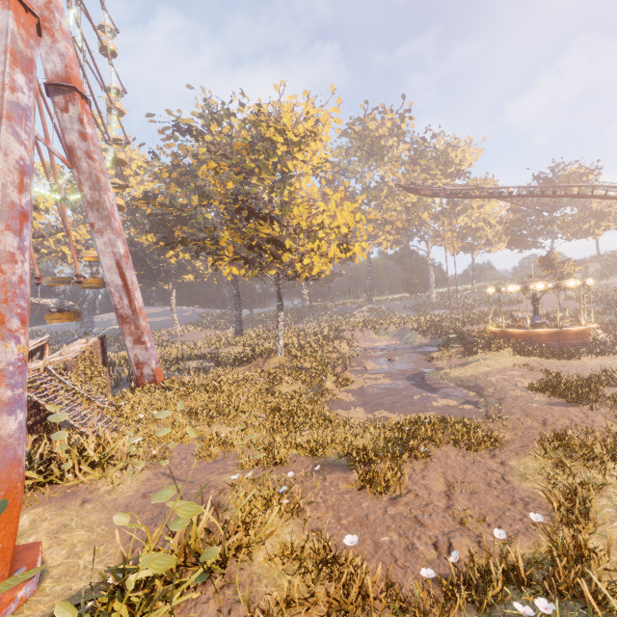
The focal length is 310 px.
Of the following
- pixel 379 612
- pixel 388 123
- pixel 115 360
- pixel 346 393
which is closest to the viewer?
pixel 379 612

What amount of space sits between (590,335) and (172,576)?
106 feet

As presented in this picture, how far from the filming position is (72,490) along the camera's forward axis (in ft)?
27.9

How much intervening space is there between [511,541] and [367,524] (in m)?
2.57

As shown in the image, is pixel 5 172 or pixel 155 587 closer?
pixel 155 587

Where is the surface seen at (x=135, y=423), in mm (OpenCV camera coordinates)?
(-7533, 5015, 13430)

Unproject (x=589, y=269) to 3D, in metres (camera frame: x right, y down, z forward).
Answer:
(52.61, -7.31, 57.75)

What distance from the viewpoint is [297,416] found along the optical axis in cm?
1362

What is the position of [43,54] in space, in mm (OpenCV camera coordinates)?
(-11587, -11123, 13508)

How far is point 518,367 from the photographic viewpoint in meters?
18.3

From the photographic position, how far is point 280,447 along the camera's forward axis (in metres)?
10.1

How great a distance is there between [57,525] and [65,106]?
1664 centimetres

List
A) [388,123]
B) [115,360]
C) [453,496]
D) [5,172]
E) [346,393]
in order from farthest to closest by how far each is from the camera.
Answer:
[388,123] → [115,360] → [346,393] → [5,172] → [453,496]

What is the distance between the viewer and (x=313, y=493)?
7.51m

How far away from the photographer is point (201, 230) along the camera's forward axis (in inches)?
789

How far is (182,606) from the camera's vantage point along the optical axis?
4820 millimetres

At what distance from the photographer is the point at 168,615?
4711 mm

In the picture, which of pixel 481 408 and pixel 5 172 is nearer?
pixel 5 172

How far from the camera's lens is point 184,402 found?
55.5 feet

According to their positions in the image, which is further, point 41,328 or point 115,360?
point 41,328

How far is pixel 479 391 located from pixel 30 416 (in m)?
19.4

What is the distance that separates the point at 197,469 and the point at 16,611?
463 centimetres

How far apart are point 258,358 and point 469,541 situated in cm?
2075
